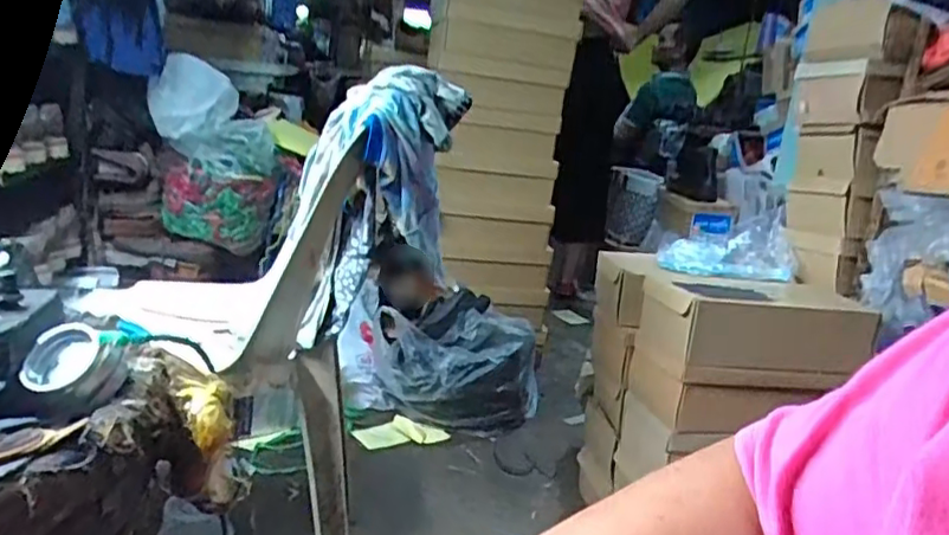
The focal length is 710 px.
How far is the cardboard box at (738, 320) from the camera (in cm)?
121.7
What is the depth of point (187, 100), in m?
1.627
